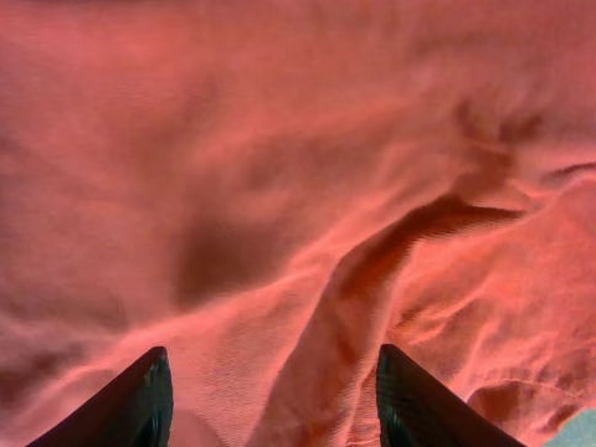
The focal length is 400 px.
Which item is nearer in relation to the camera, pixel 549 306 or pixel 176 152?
pixel 176 152

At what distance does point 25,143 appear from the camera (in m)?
0.09

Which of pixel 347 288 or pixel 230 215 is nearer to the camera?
pixel 230 215

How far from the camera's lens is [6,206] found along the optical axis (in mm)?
88

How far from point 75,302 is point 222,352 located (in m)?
0.04

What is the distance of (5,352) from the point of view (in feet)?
0.32

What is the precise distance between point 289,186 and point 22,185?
0.06m

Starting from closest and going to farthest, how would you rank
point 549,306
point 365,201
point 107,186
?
point 107,186 < point 365,201 < point 549,306

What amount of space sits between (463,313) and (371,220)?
0.06 m

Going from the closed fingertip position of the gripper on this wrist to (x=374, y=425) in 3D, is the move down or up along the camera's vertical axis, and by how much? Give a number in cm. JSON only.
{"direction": "down", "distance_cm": 3.9}

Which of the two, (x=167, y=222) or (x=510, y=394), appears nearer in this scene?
(x=167, y=222)

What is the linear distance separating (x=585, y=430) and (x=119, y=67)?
0.849 ft

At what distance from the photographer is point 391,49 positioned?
0.337 ft

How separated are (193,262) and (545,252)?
4.85 inches

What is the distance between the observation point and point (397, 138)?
113mm

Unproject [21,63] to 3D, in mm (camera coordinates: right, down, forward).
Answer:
(-57, -33, 79)

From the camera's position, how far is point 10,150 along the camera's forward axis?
85 millimetres

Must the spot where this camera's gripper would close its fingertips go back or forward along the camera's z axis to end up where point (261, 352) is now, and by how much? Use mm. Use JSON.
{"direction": "forward", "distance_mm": 30}

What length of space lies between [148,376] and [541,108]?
0.421 feet

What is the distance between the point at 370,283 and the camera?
12.6 cm

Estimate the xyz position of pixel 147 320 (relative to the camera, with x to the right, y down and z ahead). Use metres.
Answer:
(-0.041, 0.026, 0.106)

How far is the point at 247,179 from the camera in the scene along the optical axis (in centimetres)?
10.4

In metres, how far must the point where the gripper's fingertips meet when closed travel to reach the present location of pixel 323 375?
0.05

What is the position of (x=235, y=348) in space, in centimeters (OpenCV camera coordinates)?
(-1.9, 3.8, 12.2)

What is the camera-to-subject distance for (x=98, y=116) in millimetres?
88

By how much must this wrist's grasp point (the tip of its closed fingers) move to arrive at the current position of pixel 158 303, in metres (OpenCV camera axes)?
(-0.031, -0.013, 0.010)

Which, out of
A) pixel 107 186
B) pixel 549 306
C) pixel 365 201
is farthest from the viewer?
pixel 549 306
